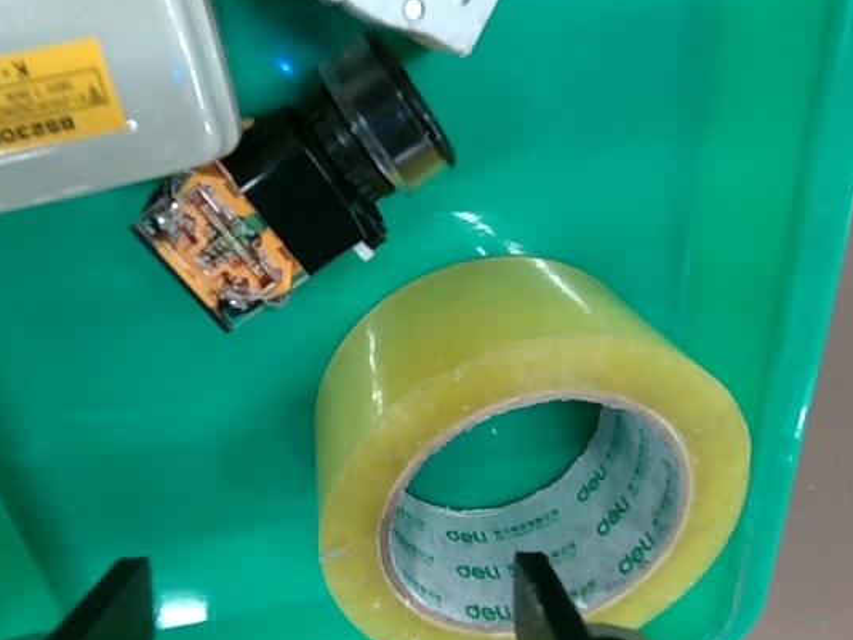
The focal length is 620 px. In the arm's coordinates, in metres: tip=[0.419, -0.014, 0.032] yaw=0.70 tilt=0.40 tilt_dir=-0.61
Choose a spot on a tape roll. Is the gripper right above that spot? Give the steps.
Tape roll: pixel (485, 338)
Where the gripper would land: (335, 567)
Offset right in the image ≈ 0.036 m
Offset up in the image ≈ 0.065 m
Image right, in the arm's axes = (cos(yaw), sin(yaw)) = (cos(0.70), sin(0.70)) = (0.765, 0.644)
Image up, in the arm's axes = (-sin(yaw), cos(yaw)) = (-0.644, 0.765)
Move = offset right × image right + offset up × image up = 0.036 × (0.765, 0.644) + 0.065 × (-0.644, 0.765) = (-0.014, 0.073) m
New position = tip + move = (0.419, -0.014) + (-0.014, 0.073) = (0.405, 0.059) m
Distance to move = √((-0.014)² + 0.073²) = 0.074 m
Lined up (within 0.02 m)? 0.074 ≥ 0.02, so no
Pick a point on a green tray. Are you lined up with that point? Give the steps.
Green tray: pixel (655, 114)
Where the gripper would land: (335, 567)
Offset right in the image ≈ 0.090 m
Offset up in the image ≈ 0.106 m
Image right, in the arm's axes = (cos(yaw), sin(yaw)) = (cos(0.70), sin(0.70)) = (0.765, 0.644)
Image up, in the arm's axes = (-sin(yaw), cos(yaw)) = (-0.644, 0.765)
Move = offset right × image right + offset up × image up = 0.090 × (0.765, 0.644) + 0.106 × (-0.644, 0.765) = (0.001, 0.139) m
New position = tip + move = (0.419, -0.014) + (0.001, 0.139) = (0.420, 0.125) m
Distance to move = √(0.001² + 0.139²) = 0.139 m
Lined up (within 0.02 m)? 0.139 ≥ 0.02, so no
